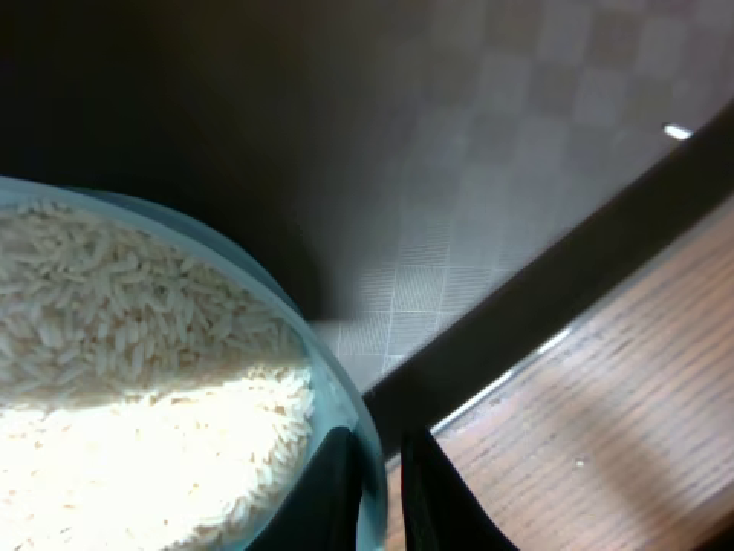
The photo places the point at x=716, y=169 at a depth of thirteen centimetres.
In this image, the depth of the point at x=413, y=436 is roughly nine centimetres.
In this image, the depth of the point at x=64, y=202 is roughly eleven centimetres.
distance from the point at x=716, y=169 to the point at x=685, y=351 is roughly six centimetres
